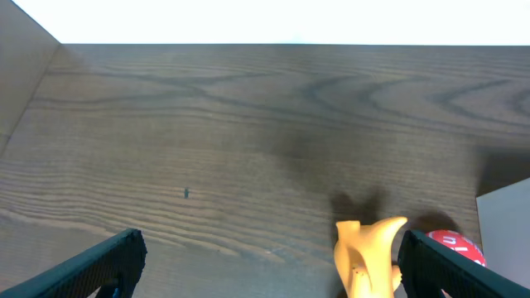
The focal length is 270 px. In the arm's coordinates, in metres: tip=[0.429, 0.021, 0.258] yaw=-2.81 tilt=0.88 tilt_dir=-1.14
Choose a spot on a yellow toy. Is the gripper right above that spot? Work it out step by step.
Yellow toy: pixel (370, 277)
Going straight down, the gripper lands at: (291, 262)
Error right in the picture ≈ 0.078 m
Error up in the picture ≈ -0.016 m
Picture right, in the arm's axes = (cos(yaw), sin(yaw)) = (cos(-2.81), sin(-2.81)) = (-0.946, -0.326)
Picture up, in the arm's axes = (-sin(yaw), cos(yaw)) = (0.326, -0.946)
Move = error right * picture right + error up * picture up = 0.078 * (-0.946, -0.326) + (-0.016) * (0.326, -0.946) = (-0.079, -0.010) m
New position = tip + move = (0.429, 0.021) + (-0.079, -0.010) = (0.350, 0.011) m
Length of the move = sqrt((-0.079)^2 + (-0.010)^2) = 0.080 m
Lined up (within 0.02 m)? 0.080 >= 0.02, so no
